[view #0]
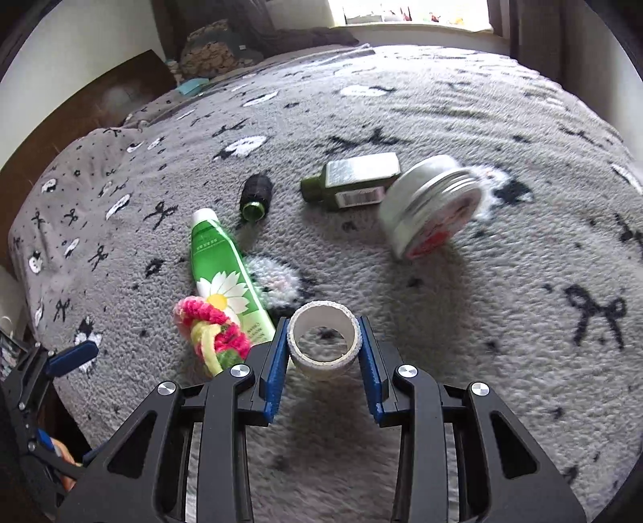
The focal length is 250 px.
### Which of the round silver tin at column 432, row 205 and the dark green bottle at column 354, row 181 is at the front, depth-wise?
The round silver tin

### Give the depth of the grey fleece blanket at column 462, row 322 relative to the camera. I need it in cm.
12.2 centimetres

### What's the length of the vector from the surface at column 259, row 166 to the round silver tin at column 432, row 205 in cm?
22.4 centimetres

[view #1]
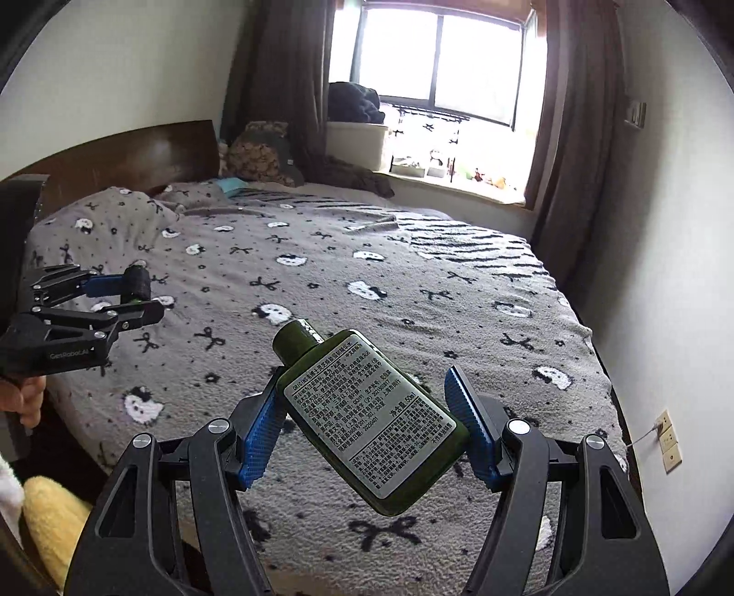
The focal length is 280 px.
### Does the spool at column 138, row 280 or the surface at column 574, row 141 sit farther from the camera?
The surface at column 574, row 141

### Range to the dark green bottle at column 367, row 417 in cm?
8.6 centimetres

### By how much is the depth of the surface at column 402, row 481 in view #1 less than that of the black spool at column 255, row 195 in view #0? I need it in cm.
12.4 centimetres

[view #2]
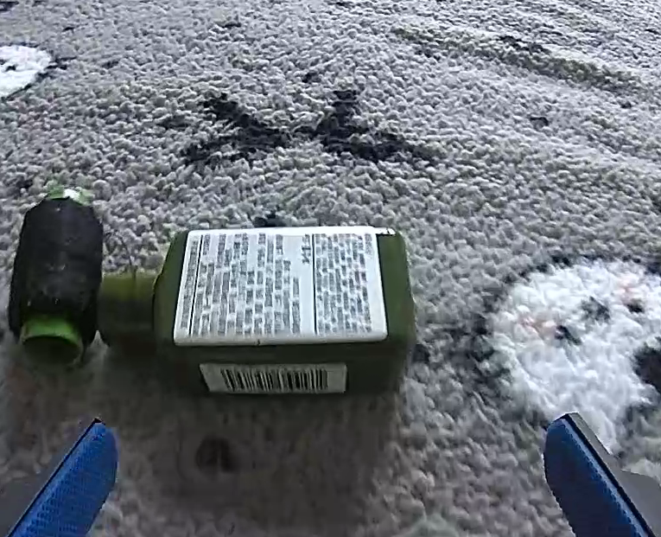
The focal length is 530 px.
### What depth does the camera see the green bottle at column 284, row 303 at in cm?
12.8 centimetres

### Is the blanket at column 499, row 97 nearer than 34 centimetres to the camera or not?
Yes

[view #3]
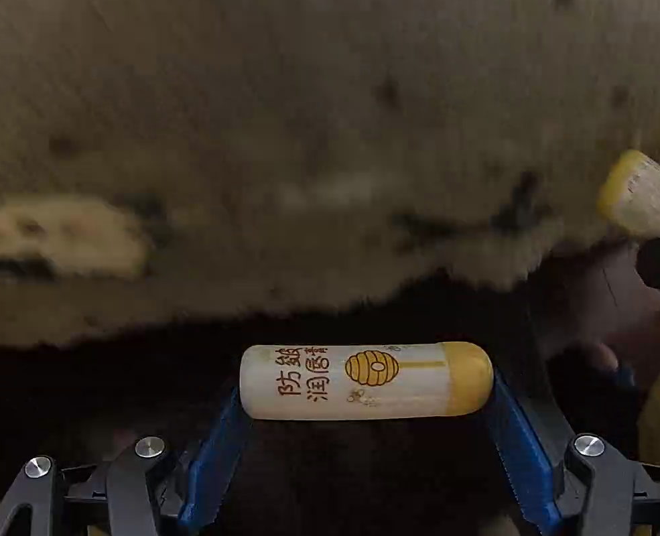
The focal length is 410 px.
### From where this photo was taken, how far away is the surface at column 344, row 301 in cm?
23.3 centimetres

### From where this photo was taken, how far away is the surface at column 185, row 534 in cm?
6.0 centimetres

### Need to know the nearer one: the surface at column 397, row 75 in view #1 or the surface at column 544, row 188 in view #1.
The surface at column 544, row 188 in view #1

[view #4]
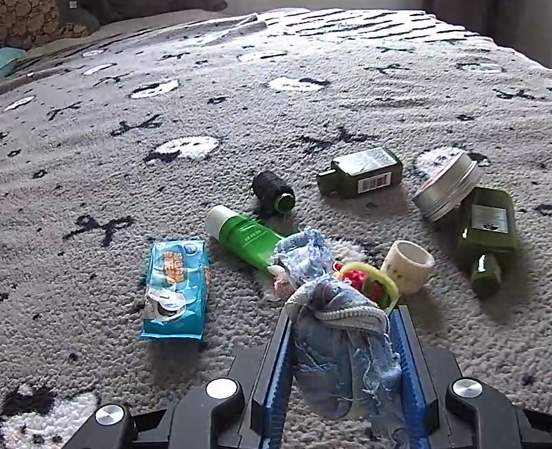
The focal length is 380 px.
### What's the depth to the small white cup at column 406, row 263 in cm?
24.8 centimetres

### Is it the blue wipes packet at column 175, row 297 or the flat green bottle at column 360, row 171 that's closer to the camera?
The blue wipes packet

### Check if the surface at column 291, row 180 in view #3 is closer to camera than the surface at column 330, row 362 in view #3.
No

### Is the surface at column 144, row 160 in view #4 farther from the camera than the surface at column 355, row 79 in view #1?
No

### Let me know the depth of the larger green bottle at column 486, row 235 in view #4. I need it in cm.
25.9 centimetres

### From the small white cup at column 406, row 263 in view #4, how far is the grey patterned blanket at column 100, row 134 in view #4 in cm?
48.0 centimetres

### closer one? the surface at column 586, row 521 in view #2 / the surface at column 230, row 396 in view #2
The surface at column 586, row 521 in view #2

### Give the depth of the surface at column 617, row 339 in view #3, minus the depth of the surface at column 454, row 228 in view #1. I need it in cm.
-71.8 centimetres

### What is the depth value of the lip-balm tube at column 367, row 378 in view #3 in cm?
9.9 centimetres

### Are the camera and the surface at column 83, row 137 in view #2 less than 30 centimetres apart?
Yes

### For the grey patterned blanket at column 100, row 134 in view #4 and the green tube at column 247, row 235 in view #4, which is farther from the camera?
The grey patterned blanket

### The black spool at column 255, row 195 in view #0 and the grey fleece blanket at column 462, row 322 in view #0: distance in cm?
17.8 centimetres

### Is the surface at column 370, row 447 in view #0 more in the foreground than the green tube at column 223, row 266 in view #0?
Yes

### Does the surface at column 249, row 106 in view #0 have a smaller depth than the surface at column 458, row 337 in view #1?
Yes

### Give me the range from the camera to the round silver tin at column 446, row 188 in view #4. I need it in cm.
28.6 centimetres

